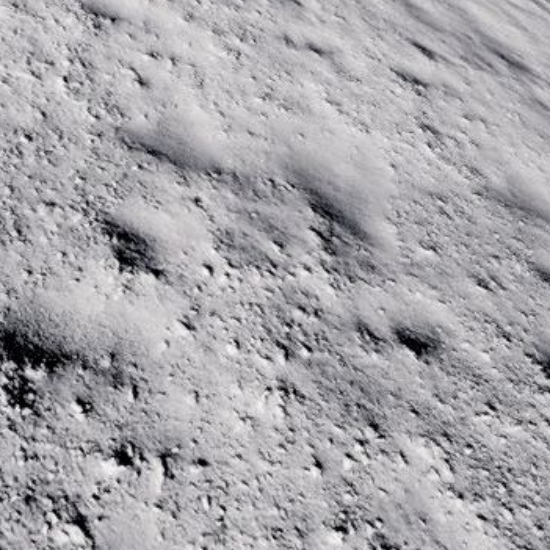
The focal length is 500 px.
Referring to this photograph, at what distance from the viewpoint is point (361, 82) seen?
6258mm

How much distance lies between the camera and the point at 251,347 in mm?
3623

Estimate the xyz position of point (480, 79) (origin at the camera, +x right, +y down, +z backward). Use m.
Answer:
(3.08, -2.99, -7.44)

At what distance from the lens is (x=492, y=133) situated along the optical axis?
654cm

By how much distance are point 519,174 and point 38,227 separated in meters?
5.46

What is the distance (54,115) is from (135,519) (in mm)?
3397

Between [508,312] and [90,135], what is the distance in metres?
4.06

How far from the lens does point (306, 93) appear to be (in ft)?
18.9

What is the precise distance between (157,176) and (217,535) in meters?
2.76

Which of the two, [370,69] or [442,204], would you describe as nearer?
[442,204]

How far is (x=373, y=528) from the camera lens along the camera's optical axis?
3190 mm

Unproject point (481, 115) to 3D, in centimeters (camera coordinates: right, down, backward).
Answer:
(277, -220, -672)

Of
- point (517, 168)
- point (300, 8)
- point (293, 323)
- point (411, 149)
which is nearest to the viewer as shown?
point (293, 323)

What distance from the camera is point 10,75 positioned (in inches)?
173

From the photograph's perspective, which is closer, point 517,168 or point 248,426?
point 248,426

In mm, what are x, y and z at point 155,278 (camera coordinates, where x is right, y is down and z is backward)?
(-893, 2, -3702)

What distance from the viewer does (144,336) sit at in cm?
342

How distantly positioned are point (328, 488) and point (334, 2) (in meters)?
6.84

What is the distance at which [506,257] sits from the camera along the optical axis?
5130 mm

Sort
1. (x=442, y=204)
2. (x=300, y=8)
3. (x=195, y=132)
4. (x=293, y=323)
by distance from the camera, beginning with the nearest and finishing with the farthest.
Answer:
(x=293, y=323) < (x=195, y=132) < (x=442, y=204) < (x=300, y=8)

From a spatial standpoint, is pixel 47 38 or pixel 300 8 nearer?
pixel 47 38

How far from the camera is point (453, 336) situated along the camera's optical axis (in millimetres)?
4267

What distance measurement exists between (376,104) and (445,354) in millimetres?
3371
